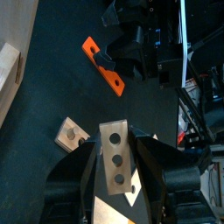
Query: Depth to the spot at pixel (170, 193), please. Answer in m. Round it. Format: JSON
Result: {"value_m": 0.07}
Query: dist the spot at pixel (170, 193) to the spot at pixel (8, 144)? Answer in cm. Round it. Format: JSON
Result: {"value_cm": 20}
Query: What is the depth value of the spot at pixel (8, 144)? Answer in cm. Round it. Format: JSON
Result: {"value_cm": 18}
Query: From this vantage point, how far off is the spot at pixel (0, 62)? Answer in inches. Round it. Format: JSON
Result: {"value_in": 5}
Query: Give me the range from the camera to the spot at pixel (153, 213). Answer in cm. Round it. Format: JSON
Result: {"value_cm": 10}
